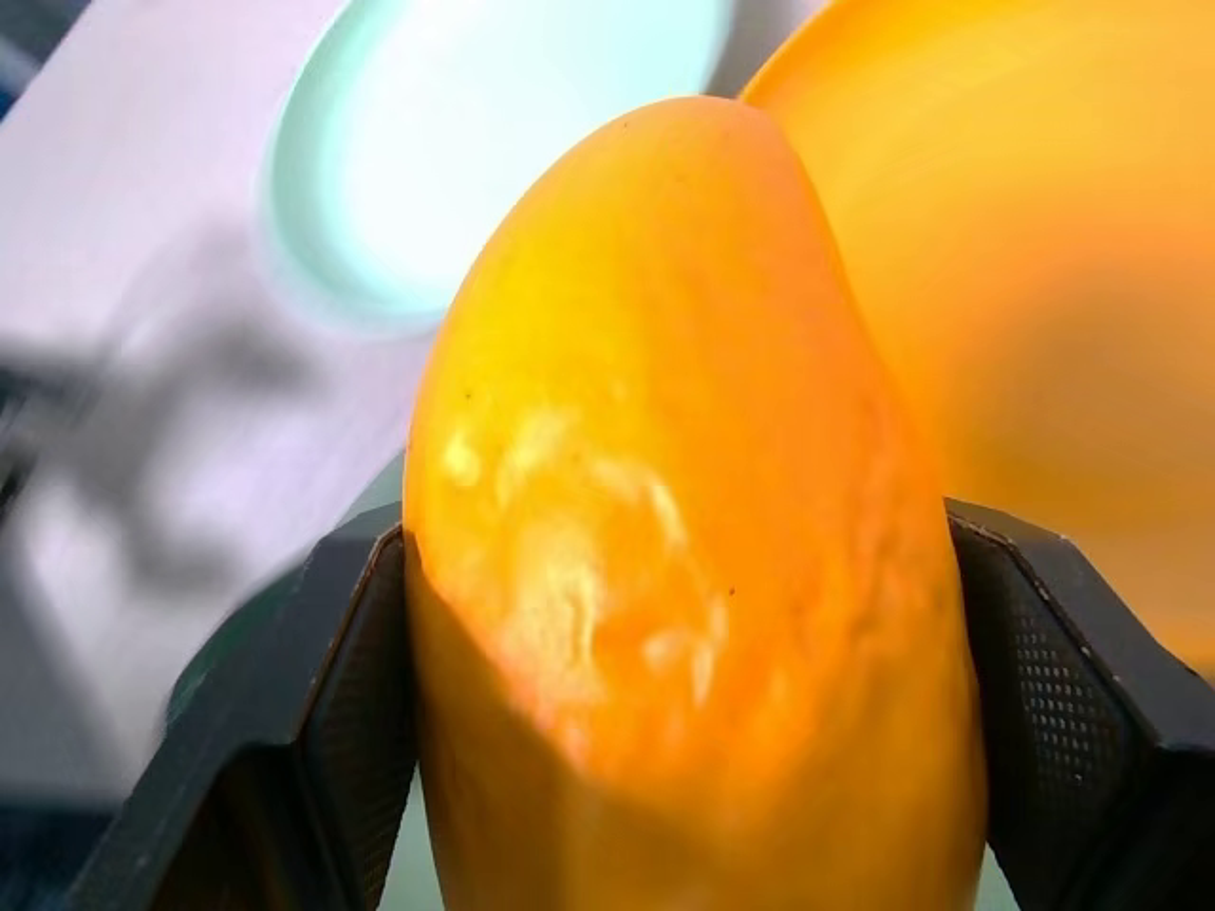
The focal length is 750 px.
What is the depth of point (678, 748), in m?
0.06
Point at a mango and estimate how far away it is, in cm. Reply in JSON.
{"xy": [697, 697], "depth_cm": 5.9}
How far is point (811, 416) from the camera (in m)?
0.07
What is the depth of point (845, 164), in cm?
20.3
